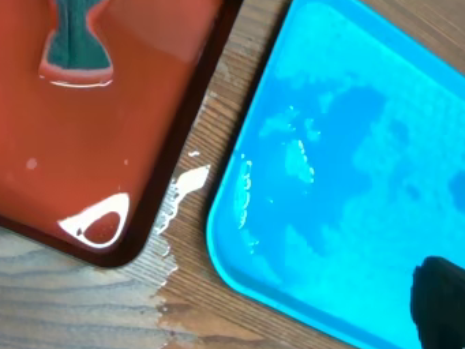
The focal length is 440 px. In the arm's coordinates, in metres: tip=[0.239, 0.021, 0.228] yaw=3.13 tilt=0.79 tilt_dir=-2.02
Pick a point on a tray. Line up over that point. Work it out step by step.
Tray: pixel (390, 172)
Spot straight below the gripper: (63, 242)
Gap right in the image ≈ 0.301 m
Gap up in the image ≈ 0.063 m
Image right, in the arm's axes = (cos(yaw), sin(yaw)) = (cos(3.13), sin(3.13)) = (-1.000, 0.012)
Image up, in the arm's axes = (-sin(yaw), cos(yaw)) = (-0.012, -1.000)
Move = gap right × image right + gap up × image up = 0.301 × (-1.000, 0.012) + 0.063 × (-0.012, -1.000) = (-0.302, -0.059) m
Goal = tip + move = (0.239, 0.021) + (-0.302, -0.059) = (-0.063, -0.038) m
Distance to move = √((-0.302)² + (-0.059)²) = 0.308 m
Lined up already (within 0.02 m)? 0.308 ≥ 0.02, so no
